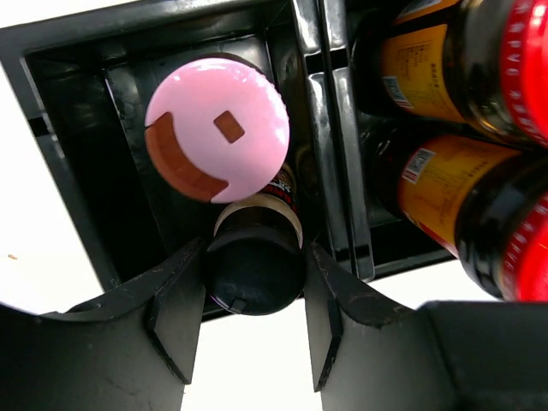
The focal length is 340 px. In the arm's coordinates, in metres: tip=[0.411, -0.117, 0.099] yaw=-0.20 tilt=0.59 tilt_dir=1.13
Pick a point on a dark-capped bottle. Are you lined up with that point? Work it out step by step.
Dark-capped bottle: pixel (254, 275)
Going straight down, the gripper lands at: (255, 246)
Gap right in the image ≈ -0.003 m
Gap up in the image ≈ 0.001 m
Image right, in the arm's axes = (cos(yaw), sin(yaw)) = (cos(-0.20), sin(-0.20)) = (0.980, -0.199)
Image up, in the arm's axes = (-sin(yaw), cos(yaw)) = (0.199, 0.980)
Move = gap right × image right + gap up × image up = -0.003 × (0.980, -0.199) + 0.001 × (0.199, 0.980) = (-0.003, 0.002) m
New position = tip + move = (0.411, -0.117) + (-0.003, 0.002) = (0.408, -0.115) m
Distance to move = √((-0.003)² + 0.002²) = 0.004 m
Lined up (within 0.02 m)? 0.004 < 0.02, so yes
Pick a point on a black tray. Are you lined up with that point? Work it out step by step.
Black tray: pixel (331, 128)
Going straight down, the gripper lands at: (255, 246)
Gap right in the image ≈ 0.034 m
Gap up in the image ≈ 0.051 m
Image right, in the arm's axes = (cos(yaw), sin(yaw)) = (cos(-0.20), sin(-0.20)) = (0.980, -0.199)
Image up, in the arm's axes = (-sin(yaw), cos(yaw)) = (0.199, 0.980)
Move = gap right × image right + gap up × image up = 0.034 × (0.980, -0.199) + 0.051 × (0.199, 0.980) = (0.043, 0.043) m
New position = tip + move = (0.411, -0.117) + (0.043, 0.043) = (0.454, -0.074) m
Distance to move = √(0.043² + 0.043²) = 0.061 m
Lined up (within 0.02 m)? 0.061 ≥ 0.02, so no
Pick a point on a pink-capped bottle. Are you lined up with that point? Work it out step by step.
Pink-capped bottle: pixel (217, 128)
Going straight down, the gripper lands at: (255, 246)
Gap right in the image ≈ -0.014 m
Gap up in the image ≈ 0.054 m
Image right, in the arm's axes = (cos(yaw), sin(yaw)) = (cos(-0.20), sin(-0.20)) = (0.980, -0.199)
Image up, in the arm's axes = (-sin(yaw), cos(yaw)) = (0.199, 0.980)
Move = gap right × image right + gap up × image up = -0.014 × (0.980, -0.199) + 0.054 × (0.199, 0.980) = (-0.003, 0.056) m
New position = tip + move = (0.411, -0.117) + (-0.003, 0.056) = (0.408, -0.061) m
Distance to move = √((-0.003)² + 0.056²) = 0.056 m
Lined up (within 0.02 m)? 0.056 ≥ 0.02, so no
